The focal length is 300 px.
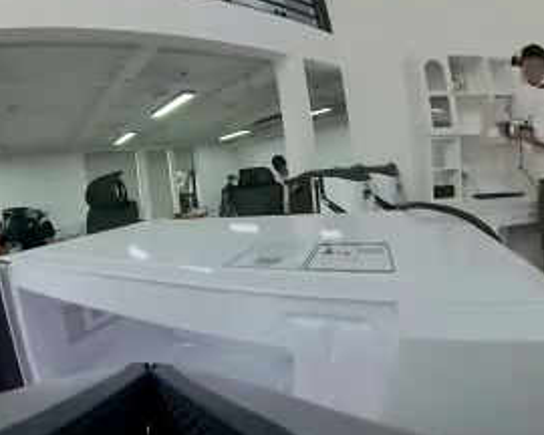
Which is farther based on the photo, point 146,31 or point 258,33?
point 258,33

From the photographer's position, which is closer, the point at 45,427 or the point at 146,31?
the point at 45,427

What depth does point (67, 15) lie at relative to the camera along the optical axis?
5.614 ft

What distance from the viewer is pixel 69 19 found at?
1.73m

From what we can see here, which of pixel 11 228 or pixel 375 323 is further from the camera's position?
pixel 11 228

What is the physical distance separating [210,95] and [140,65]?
1348 millimetres

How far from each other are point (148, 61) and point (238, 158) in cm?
274.8

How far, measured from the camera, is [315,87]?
4293mm

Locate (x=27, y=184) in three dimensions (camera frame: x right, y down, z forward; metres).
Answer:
(-4.025, -0.618, 3.976)

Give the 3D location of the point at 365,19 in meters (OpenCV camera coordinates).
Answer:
(1.191, -2.199, 3.306)

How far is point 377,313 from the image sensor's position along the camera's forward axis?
128mm

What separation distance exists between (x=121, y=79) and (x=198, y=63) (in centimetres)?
89.0

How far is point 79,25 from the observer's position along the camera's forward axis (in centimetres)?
179.0

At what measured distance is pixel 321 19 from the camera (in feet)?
12.51

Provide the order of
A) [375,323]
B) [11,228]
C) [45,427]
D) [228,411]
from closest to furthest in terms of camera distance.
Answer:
[45,427], [228,411], [375,323], [11,228]

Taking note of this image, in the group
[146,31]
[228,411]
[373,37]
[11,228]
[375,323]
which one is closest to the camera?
[228,411]

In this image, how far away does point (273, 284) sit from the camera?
14.6 centimetres

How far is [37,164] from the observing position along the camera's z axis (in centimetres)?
408.7

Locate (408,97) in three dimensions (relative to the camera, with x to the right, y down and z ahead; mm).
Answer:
(1364, -1130, 2988)

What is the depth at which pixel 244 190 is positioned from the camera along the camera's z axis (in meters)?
2.57

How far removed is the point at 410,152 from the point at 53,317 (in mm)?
3299

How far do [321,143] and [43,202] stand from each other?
474.3 cm

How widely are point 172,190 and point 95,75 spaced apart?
243.7cm
